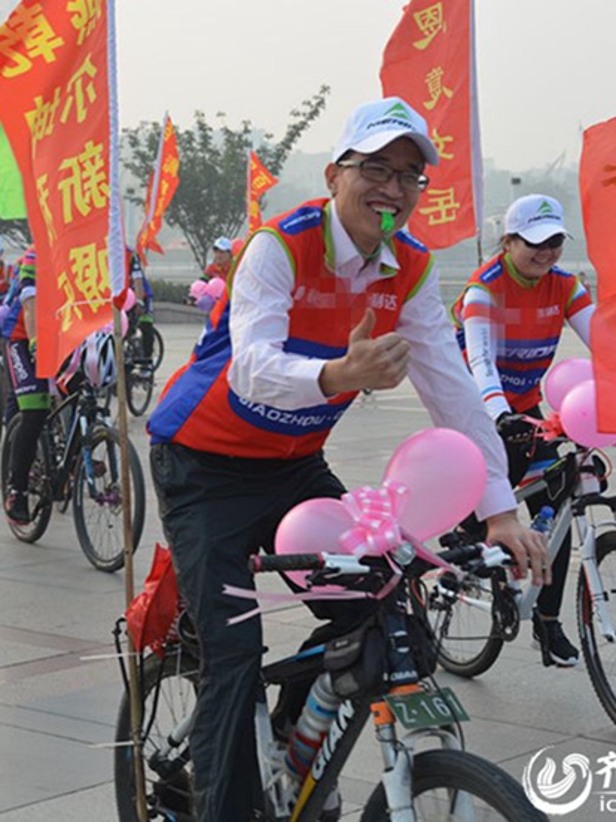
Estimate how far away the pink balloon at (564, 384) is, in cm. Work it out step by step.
Edges: (544, 401), (589, 359)
Physical size ≈ 22.9 cm
Apparent size = √((589 − 544)² + (401 − 359)²) = 62 px
Focal length ≈ 1720 px
Distance from the camera = focal length × physical size ÷ apparent size = 1720 × 22.9 ÷ 62 = 635.3 cm
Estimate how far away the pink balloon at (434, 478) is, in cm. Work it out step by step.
Edges: (427, 428), (427, 541)
Physical size ≈ 24.2 cm
Apparent size = 541 − 428 = 113 px
Distance from the camera = focal length × physical size ÷ apparent size = 1720 × 24.2 ÷ 113 = 368.4 cm
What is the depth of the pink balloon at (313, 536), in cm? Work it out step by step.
Edges: (284, 573), (350, 514)
Physical size ≈ 18.8 cm
Apparent size = √((350 − 284)² + (573 − 514)²) = 89 px
Distance from the camera = focal length × physical size ÷ apparent size = 1720 × 18.8 ÷ 89 = 363.3 cm
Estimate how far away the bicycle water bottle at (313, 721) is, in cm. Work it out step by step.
Edges: (330, 679), (290, 774)
Physical size ≈ 23.6 cm
Apparent size = √((330 − 290)² + (774 − 679)²) = 103 px
Distance from the camera = focal length × physical size ÷ apparent size = 1720 × 23.6 ÷ 103 = 394.1 cm
